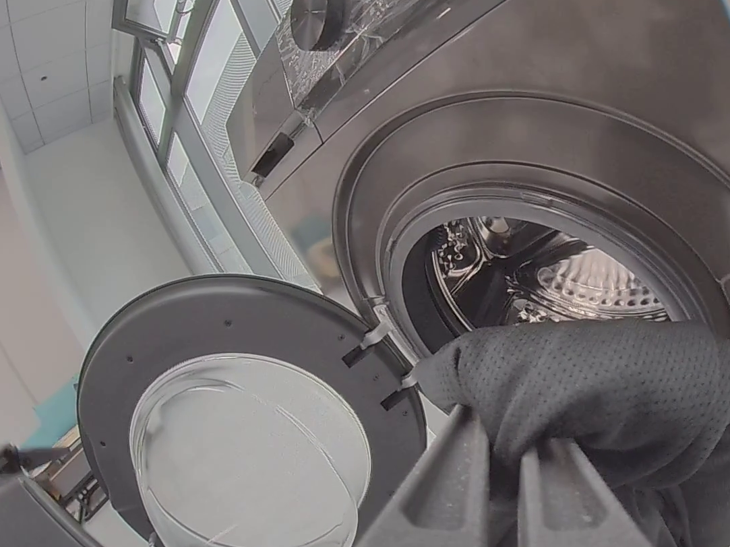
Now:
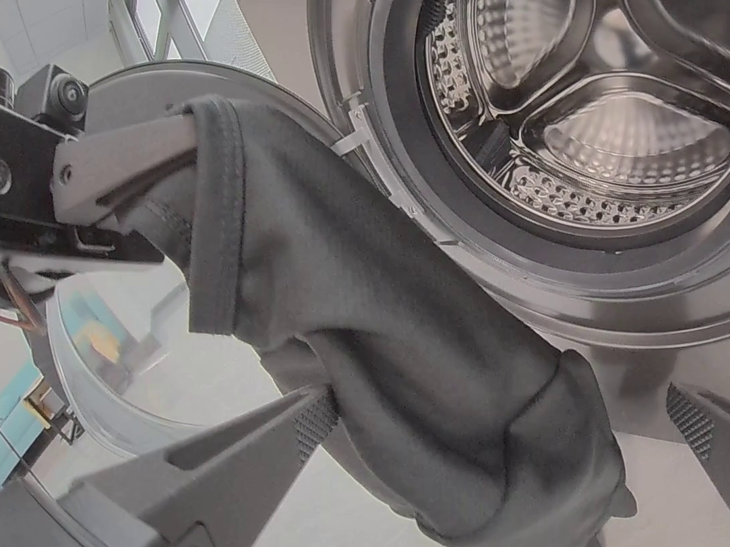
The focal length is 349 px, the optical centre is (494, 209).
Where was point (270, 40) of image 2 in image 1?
[298, 240]
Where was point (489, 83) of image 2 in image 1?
[486, 234]
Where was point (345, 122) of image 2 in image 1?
[371, 315]
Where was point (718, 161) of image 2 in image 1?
hidden
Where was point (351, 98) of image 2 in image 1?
[375, 298]
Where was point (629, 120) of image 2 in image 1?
[608, 265]
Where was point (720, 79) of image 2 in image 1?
hidden
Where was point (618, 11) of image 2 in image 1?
hidden
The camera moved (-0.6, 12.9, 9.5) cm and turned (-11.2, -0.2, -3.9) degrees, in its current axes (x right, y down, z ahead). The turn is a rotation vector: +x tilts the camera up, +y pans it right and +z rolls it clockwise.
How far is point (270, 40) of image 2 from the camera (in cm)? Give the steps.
In image 1: (298, 240)
Lens distortion: too large to triangulate
Estimated depth: about 32.3 cm
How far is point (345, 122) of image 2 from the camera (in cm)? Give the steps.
In image 1: (371, 315)
Lens distortion: too large to triangulate
Estimated depth: about 34.5 cm
